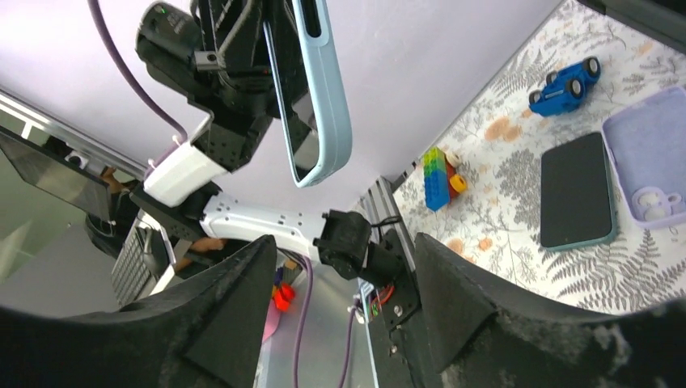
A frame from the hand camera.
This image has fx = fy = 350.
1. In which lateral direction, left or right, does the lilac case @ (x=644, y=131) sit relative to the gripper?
Right
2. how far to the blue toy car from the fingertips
About 40.8cm
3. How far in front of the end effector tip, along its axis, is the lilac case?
About 19.9cm
